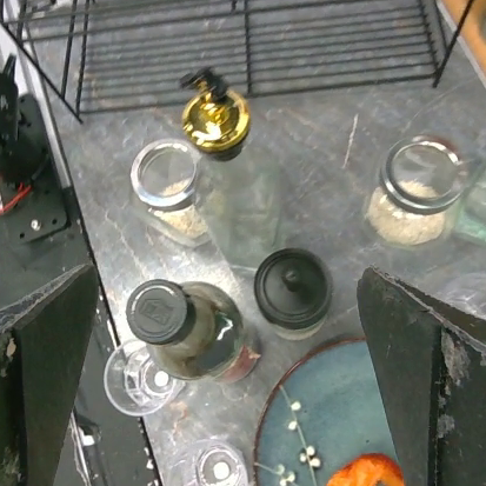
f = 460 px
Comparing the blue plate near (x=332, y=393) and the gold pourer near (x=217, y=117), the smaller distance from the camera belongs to the gold pourer.
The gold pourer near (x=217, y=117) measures 3.4 centimeters across.
